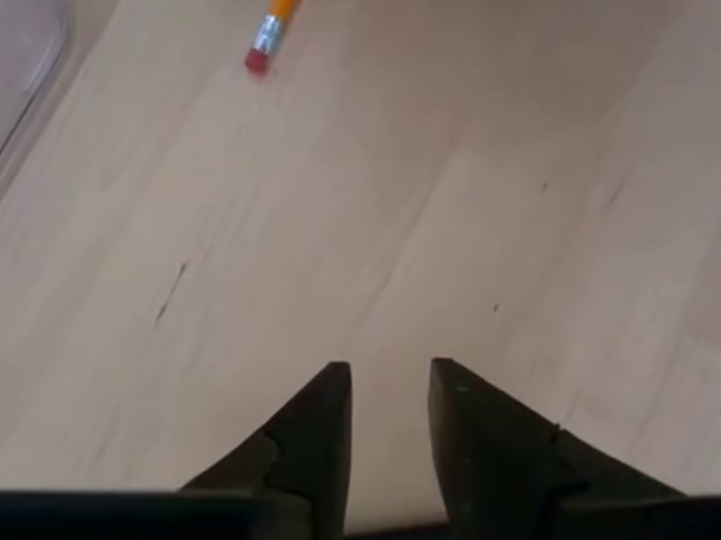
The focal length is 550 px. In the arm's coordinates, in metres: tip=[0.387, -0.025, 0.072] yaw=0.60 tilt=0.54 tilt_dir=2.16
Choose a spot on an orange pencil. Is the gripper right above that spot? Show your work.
Orange pencil: pixel (269, 46)
Going straight down, the gripper lands at: (359, 395)
Error right in the image: about -0.032 m
Error up in the image: about 0.126 m
Image right, in the arm's axes = (cos(yaw), sin(yaw)) = (cos(0.60), sin(0.60)) = (0.825, 0.565)
Image up, in the arm's axes = (-sin(yaw), cos(yaw)) = (-0.565, 0.825)
Move = error right * image right + error up * image up = -0.032 * (0.825, 0.565) + 0.126 * (-0.565, 0.825) = (-0.098, 0.086) m
New position = tip + move = (0.387, -0.025) + (-0.098, 0.086) = (0.289, 0.061) m
Distance to move = sqrt((-0.098)^2 + 0.086^2) = 0.130 m
Lined up (within 0.02 m)? 0.130 >= 0.02, so no
